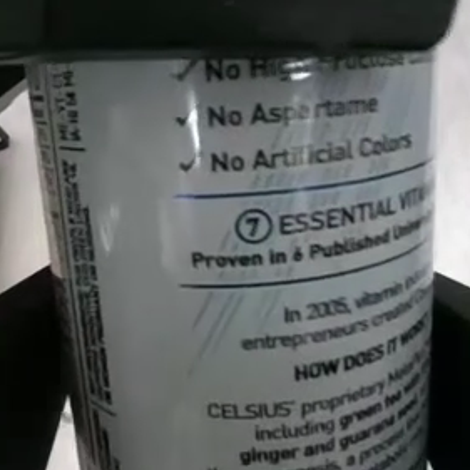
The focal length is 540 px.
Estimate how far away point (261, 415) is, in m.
0.064
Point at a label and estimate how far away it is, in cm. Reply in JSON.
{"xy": [240, 174], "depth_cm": 5.8}
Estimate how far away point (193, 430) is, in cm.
6.5
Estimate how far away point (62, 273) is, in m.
0.072
